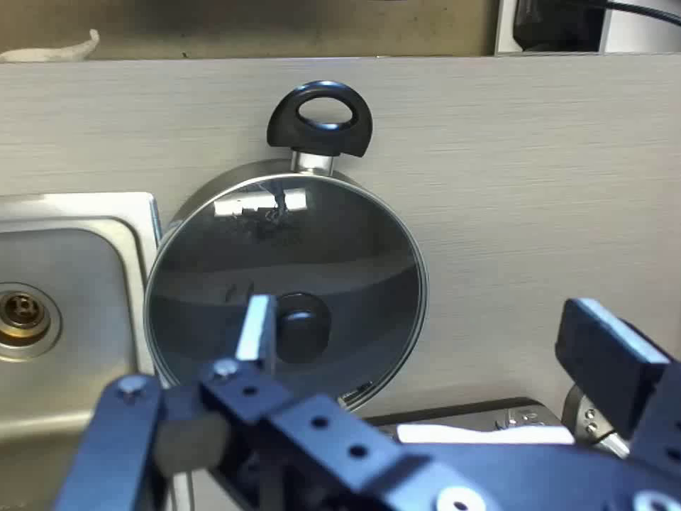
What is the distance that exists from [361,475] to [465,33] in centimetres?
136.5

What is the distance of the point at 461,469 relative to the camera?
0.293 ft

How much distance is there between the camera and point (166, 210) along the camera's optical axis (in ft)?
1.711

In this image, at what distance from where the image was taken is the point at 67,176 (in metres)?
0.488

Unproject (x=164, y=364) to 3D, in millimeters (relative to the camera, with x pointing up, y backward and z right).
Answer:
(-98, -462, -159)

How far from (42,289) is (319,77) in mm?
484

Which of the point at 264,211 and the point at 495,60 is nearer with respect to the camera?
the point at 264,211

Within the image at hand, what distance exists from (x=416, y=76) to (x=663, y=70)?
28.6cm

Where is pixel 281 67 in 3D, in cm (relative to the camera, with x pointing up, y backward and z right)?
(18.0, -49.8, -5.6)

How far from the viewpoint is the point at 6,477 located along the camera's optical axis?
0.688 metres

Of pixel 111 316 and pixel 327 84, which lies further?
pixel 111 316

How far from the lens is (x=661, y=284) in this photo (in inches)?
27.67

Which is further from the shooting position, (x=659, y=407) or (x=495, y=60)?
(x=495, y=60)

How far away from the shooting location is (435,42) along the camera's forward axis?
127.5cm

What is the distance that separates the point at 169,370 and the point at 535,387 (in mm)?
500

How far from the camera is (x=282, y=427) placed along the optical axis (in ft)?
0.297

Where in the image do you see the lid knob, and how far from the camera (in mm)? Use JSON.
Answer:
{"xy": [303, 329], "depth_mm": 449}

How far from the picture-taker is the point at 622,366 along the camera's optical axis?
0.132m
